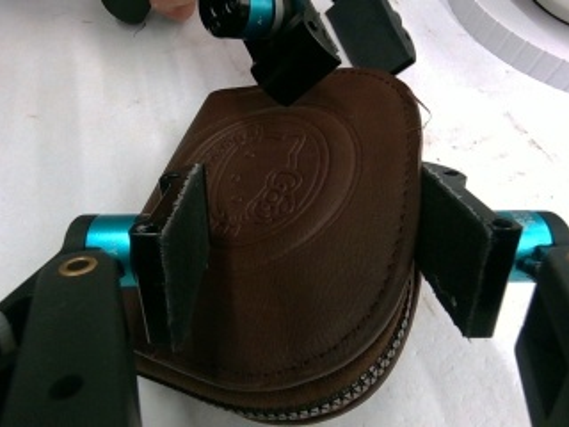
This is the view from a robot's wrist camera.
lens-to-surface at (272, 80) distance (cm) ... 9.9
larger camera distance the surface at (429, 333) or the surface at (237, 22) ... surface at (429, 333)
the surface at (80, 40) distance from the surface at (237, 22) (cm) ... 13.4
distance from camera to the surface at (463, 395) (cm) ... 12.0
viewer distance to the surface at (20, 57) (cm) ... 18.0
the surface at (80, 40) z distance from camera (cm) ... 19.2
